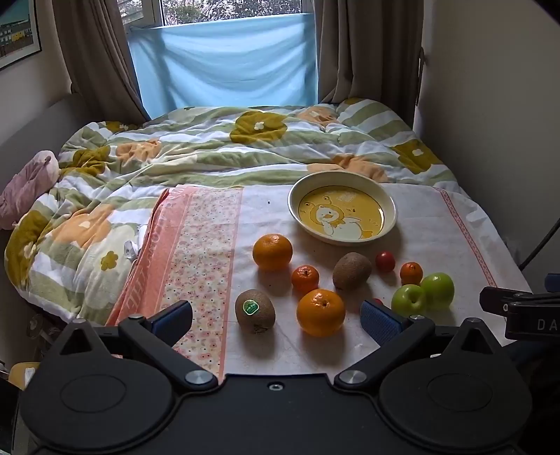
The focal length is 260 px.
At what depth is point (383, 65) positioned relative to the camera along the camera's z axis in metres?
1.125

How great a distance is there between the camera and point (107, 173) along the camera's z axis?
953mm

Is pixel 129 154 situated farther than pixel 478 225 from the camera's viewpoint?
Yes

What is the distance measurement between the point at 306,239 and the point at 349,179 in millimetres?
177

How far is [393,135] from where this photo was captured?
1.049 meters

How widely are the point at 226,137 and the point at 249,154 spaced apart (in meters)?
0.203

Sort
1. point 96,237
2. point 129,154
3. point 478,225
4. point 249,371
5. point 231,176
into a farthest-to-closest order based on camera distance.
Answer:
point 129,154, point 231,176, point 96,237, point 478,225, point 249,371

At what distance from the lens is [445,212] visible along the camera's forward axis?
1.554 feet

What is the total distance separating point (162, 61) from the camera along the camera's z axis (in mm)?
1242

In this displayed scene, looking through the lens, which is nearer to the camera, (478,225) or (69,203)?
(478,225)

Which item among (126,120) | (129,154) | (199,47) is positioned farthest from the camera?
(126,120)

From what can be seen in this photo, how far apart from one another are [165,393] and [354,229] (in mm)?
429

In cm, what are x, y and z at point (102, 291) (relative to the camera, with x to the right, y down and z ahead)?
(-49.1, 13.7, 61.3)

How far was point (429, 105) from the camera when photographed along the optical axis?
1131 millimetres

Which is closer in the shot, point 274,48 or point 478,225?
point 478,225

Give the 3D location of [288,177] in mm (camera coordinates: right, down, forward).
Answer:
(43, -217, 849)

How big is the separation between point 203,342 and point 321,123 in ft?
3.771

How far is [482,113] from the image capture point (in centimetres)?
74.5

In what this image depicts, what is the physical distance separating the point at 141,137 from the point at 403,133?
1299 mm

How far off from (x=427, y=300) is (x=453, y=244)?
0.177 meters

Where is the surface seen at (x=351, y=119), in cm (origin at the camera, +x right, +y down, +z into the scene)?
(38.3, -61.8, 116.7)

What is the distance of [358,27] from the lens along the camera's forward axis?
35.96 inches

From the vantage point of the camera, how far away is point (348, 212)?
472mm
